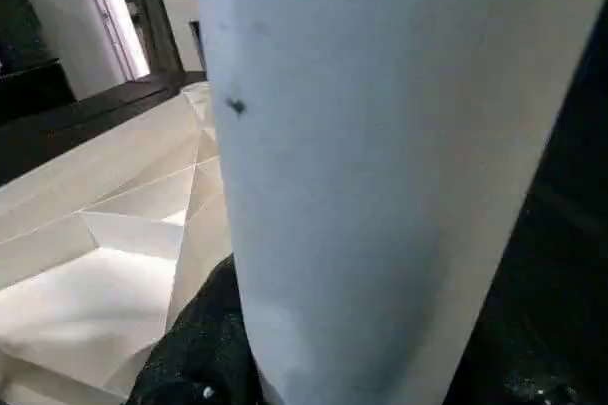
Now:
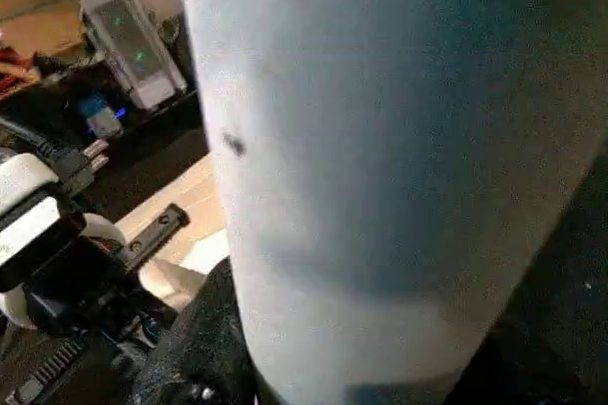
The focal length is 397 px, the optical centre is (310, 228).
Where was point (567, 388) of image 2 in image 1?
on the gripper
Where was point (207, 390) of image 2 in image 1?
on the gripper
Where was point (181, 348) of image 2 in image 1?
on the gripper
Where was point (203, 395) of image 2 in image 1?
on the gripper
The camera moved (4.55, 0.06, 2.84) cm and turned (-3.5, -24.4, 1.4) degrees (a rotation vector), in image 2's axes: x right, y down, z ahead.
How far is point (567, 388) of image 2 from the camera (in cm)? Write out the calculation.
In image 1: it moves with the camera, so can't triangulate
Depth by eye ≈ 6.9 cm
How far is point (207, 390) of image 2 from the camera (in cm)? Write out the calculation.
In image 1: it moves with the camera, so can't triangulate
Depth by eye ≈ 6.9 cm
